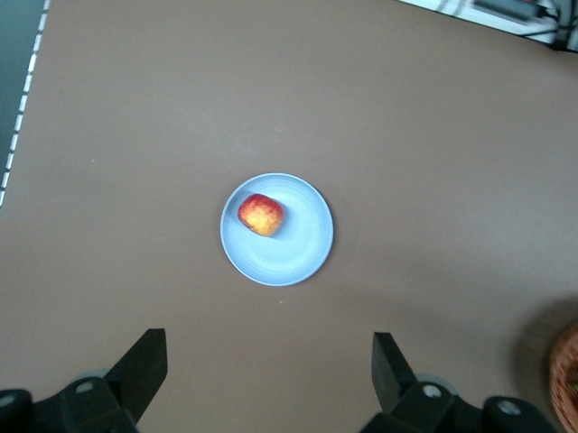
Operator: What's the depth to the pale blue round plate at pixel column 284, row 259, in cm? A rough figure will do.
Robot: Roughly 64 centimetres.
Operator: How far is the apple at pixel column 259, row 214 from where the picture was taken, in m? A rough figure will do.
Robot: Roughly 0.54 metres.
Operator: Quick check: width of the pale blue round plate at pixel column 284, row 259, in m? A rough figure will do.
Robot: Roughly 0.20 metres.
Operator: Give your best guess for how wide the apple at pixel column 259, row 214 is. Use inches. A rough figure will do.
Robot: Roughly 3 inches.
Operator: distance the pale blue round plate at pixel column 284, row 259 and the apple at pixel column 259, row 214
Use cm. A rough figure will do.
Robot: Roughly 13 centimetres.
